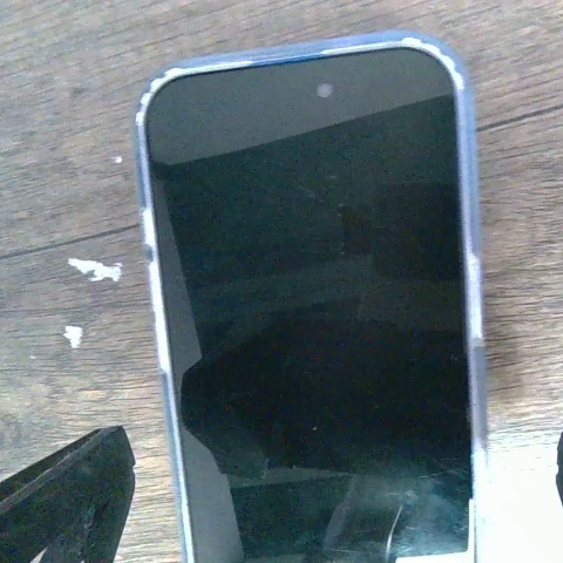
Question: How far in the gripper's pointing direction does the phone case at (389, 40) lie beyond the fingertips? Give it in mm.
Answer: 36

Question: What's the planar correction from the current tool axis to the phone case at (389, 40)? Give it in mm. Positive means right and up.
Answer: (+9, +78)

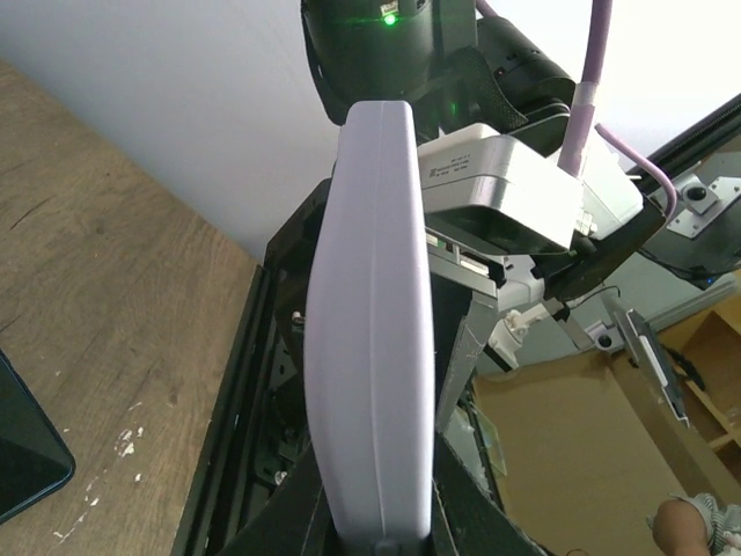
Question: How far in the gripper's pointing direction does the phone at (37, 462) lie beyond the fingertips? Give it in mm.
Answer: 160

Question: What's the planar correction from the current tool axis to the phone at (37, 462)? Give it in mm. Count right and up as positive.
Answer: (-237, -175)

